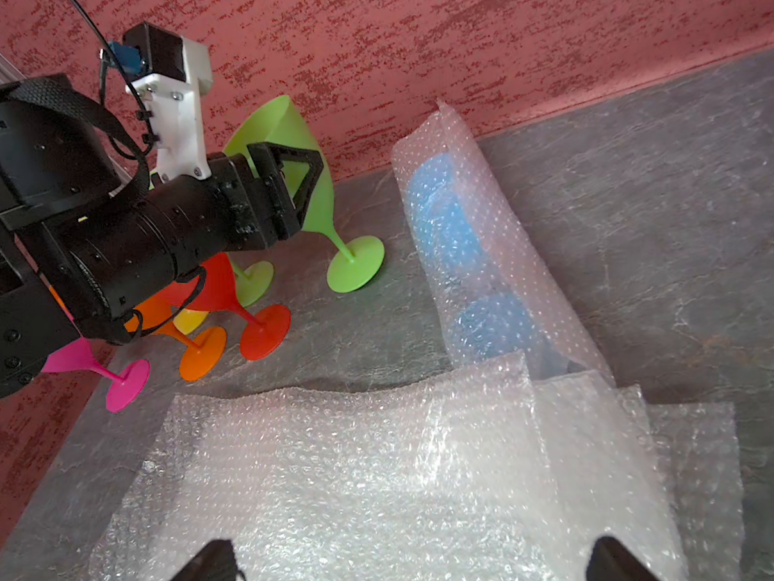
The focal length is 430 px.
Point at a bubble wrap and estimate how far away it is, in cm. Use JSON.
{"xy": [503, 308], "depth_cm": 28.6}
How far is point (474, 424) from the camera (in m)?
0.27
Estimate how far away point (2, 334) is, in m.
0.22
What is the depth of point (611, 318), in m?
0.34
